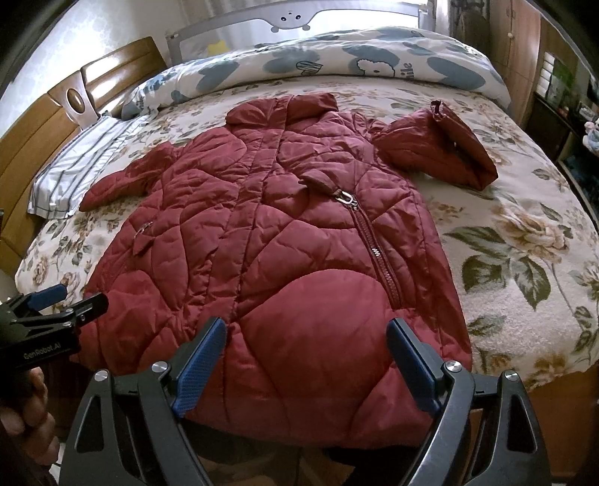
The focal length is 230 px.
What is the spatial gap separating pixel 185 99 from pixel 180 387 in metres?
0.968

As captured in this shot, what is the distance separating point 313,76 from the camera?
0.570 m

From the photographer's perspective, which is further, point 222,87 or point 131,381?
point 222,87

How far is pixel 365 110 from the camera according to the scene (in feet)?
1.418

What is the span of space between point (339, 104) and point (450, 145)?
30.7cm

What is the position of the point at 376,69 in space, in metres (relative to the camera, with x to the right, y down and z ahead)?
(0.247, -0.633, 0.563)

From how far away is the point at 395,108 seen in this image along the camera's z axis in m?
0.441

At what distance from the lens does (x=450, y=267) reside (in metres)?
0.231

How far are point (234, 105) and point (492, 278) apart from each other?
0.667m

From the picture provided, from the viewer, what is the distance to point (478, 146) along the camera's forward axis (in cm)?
23.7

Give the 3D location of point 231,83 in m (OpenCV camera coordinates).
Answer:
(-0.263, -0.629, 0.638)

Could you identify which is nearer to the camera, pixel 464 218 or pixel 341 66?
pixel 464 218

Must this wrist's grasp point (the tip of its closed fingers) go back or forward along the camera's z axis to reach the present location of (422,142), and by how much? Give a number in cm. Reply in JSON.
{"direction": "forward", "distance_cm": 12.6}

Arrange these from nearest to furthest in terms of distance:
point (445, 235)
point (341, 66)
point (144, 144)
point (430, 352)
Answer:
point (430, 352), point (445, 235), point (144, 144), point (341, 66)

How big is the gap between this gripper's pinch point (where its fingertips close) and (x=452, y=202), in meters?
0.284

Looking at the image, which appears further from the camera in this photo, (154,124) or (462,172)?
(154,124)

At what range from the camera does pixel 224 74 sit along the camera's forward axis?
616 mm

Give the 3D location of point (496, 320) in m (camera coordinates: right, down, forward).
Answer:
(0.225, 0.076, 0.191)

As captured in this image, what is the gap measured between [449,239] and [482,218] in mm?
86

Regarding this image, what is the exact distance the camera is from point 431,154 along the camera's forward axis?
0.847 feet

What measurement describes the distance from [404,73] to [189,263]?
2.859ft

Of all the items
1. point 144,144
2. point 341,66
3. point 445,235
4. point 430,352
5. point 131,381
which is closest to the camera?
point 131,381

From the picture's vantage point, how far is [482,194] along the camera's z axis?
282 mm

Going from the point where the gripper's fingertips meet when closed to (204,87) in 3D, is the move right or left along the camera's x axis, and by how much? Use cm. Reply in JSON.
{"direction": "left", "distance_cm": 37.5}

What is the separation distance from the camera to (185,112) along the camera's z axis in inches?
21.09

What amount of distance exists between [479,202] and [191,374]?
39.4 centimetres

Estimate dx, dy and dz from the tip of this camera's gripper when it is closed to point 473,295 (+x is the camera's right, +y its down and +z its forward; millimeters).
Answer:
(195, 9, 81)
